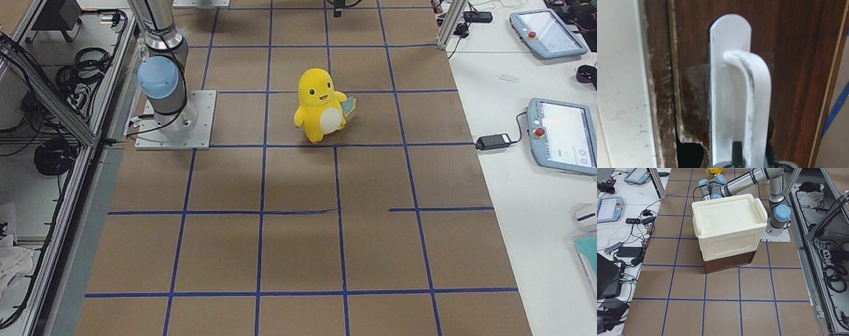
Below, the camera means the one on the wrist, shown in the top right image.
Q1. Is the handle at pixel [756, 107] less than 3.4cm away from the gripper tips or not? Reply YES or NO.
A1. NO

